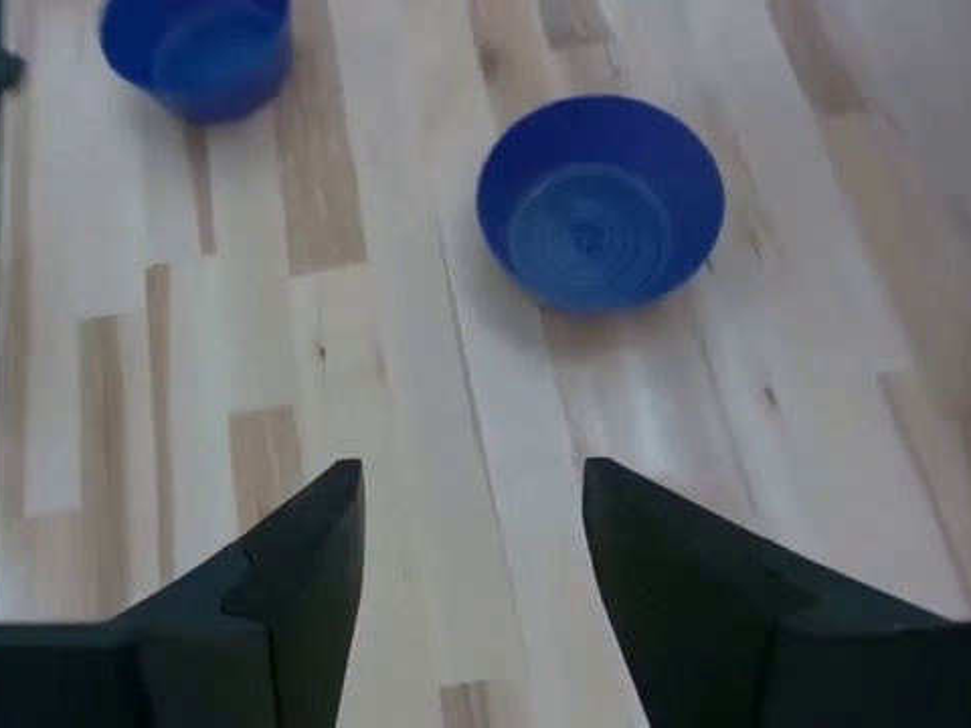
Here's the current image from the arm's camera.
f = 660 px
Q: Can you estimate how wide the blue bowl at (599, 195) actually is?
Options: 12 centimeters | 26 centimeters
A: 12 centimeters
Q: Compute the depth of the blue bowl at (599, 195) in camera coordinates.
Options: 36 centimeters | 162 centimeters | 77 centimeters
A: 36 centimeters
